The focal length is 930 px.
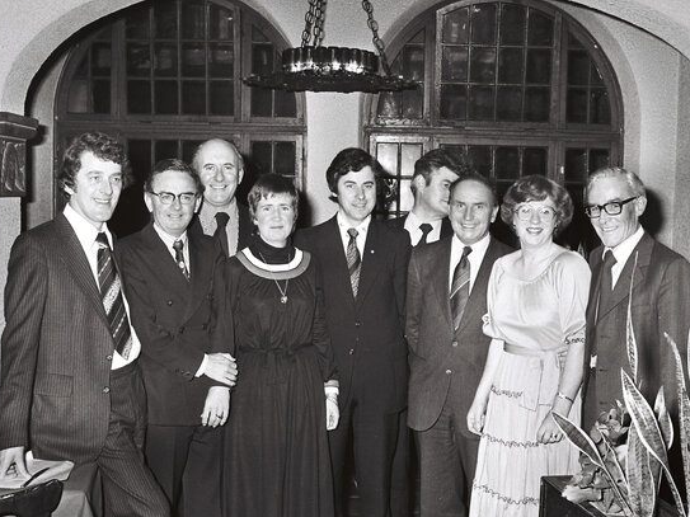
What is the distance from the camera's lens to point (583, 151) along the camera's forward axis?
23.7ft

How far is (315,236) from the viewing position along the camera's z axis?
3644mm

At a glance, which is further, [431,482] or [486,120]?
[486,120]

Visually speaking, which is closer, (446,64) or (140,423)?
(140,423)

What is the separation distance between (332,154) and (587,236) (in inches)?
80.2

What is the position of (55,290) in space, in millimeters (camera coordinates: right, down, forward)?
(-920, 102, 2979)

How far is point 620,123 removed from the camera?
7190 millimetres

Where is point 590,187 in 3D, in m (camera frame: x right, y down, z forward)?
(0.86, -0.25, 3.25)

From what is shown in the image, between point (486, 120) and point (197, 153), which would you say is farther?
point (486, 120)

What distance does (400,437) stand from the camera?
3728 millimetres

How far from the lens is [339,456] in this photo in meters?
3.59

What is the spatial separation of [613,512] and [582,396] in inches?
42.5

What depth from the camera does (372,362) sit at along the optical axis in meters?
3.57

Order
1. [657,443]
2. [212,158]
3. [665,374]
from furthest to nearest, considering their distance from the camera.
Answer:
[212,158] > [665,374] > [657,443]

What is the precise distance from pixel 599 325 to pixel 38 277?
1.90 m

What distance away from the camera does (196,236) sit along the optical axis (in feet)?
11.4

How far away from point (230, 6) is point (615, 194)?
14.8ft

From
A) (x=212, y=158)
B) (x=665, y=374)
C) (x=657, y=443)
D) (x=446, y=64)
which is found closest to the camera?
(x=657, y=443)

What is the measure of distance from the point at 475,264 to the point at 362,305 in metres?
0.46

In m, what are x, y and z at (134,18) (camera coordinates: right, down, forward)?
(-1.57, -1.78, 7.01)

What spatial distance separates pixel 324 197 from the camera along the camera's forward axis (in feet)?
22.9

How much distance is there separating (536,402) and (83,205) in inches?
66.1

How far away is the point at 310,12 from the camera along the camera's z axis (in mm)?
6025
